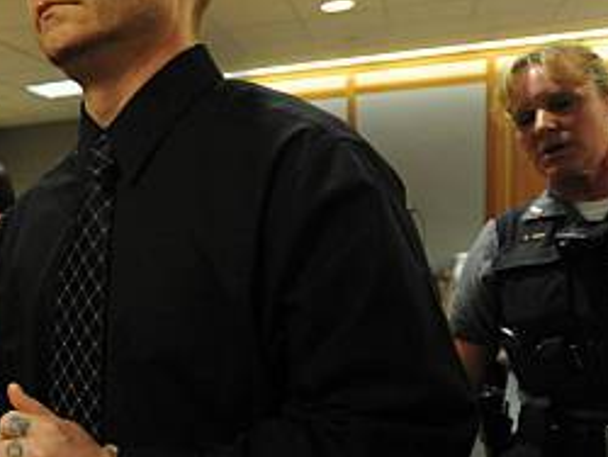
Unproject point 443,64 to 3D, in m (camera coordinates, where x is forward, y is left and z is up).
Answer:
(9.35, -1.37, 1.64)

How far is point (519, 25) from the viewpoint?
8.11 metres

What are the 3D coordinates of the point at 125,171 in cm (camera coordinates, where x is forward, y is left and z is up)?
(85, 19, 6)

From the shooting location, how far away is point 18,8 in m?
5.83

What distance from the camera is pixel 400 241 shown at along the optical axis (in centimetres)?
78

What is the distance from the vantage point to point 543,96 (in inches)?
60.3

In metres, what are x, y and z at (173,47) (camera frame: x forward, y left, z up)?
(0.90, 0.14, 0.19)

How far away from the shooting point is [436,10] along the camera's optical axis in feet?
23.9

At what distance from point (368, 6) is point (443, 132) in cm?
272

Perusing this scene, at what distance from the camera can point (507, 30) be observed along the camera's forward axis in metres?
8.26

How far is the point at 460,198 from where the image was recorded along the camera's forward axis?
9.34m

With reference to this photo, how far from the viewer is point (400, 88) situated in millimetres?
9433

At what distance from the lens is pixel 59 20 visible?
0.82m

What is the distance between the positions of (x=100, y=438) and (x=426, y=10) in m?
6.83
